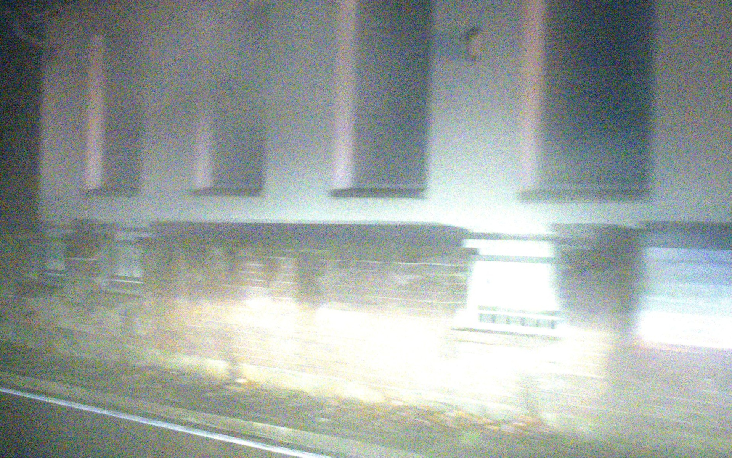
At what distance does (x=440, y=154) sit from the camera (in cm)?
1102

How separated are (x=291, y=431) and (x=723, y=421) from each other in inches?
123

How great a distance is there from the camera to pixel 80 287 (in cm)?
1317

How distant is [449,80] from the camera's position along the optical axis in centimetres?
1087

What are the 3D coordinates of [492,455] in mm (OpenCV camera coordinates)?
(798, 1418, 8075)

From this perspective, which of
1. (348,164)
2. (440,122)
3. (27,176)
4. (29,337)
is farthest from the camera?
(27,176)

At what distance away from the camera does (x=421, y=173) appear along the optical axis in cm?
1149

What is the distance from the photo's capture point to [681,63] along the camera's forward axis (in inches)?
358

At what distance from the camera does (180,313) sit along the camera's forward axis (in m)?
11.7

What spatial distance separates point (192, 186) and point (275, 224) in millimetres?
1561

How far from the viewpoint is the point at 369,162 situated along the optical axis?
12017mm

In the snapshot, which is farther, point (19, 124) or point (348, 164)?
point (19, 124)

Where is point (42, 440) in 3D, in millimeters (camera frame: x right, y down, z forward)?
(-3420, 2277, 13893)

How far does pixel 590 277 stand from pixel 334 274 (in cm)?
249

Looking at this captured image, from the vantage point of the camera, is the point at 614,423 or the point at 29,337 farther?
the point at 29,337

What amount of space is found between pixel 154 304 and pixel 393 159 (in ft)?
8.47

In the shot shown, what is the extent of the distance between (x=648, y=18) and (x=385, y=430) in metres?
3.57

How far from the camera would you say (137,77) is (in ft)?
50.6

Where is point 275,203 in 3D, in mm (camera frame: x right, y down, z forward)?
(-857, -202, 12680)

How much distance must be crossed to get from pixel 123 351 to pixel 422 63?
3962 mm

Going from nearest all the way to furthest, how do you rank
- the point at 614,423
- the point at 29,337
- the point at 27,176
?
the point at 614,423 < the point at 29,337 < the point at 27,176

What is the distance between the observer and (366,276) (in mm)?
9711

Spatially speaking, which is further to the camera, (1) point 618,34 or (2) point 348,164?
(2) point 348,164
